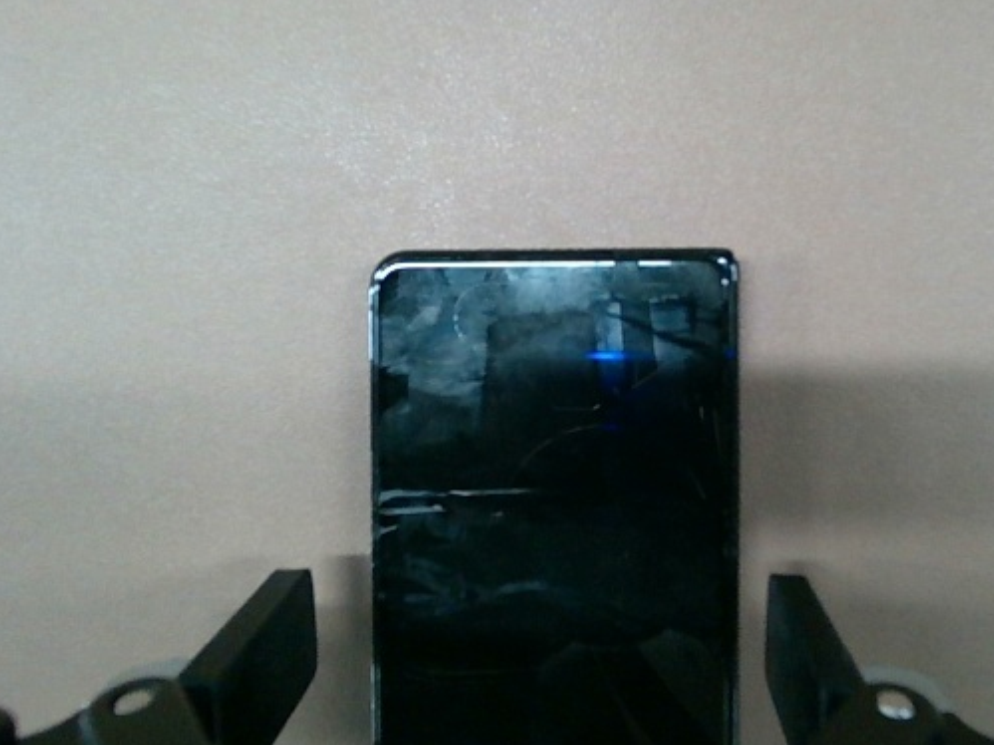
1. what's the in-plane offset to the slim black phone from the tool tip's line
Answer in centimetres.
right by 0.3 and up by 2.9
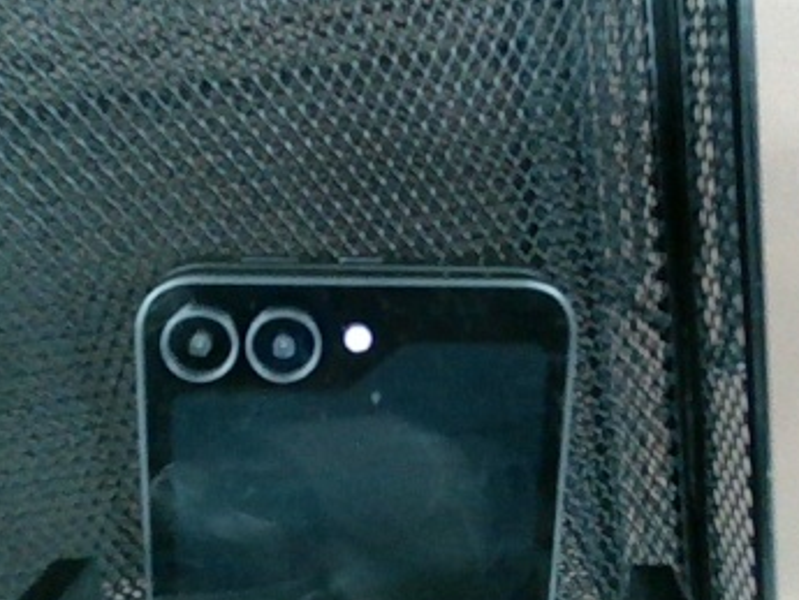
2. what's the in-plane offset to the slim black phone from the tool tip's line
Answer in centimetres.
left by 0.3 and up by 3.3
